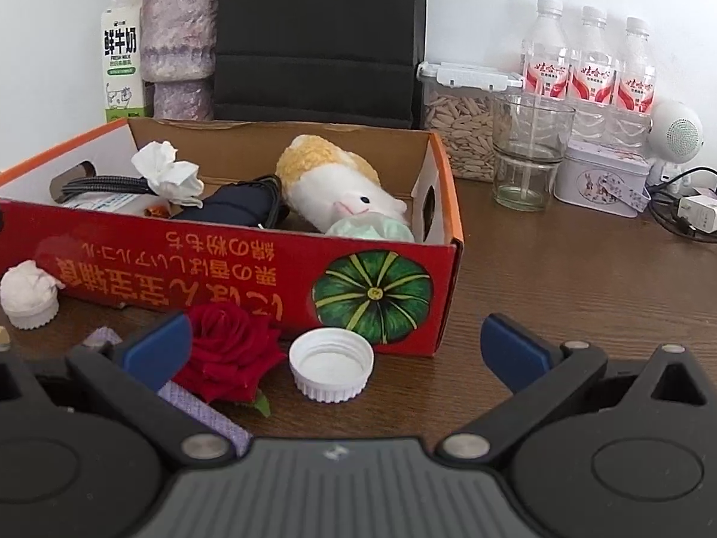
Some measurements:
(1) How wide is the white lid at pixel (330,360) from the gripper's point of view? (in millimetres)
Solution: The white lid at pixel (330,360): about 40 mm.
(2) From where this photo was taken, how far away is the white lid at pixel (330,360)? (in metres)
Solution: I'd estimate 0.209 m.
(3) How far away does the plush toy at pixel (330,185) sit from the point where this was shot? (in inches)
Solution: Roughly 12.0 in from the viewpoint.
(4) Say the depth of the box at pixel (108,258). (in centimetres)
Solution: It's roughly 23.3 cm from the lens.
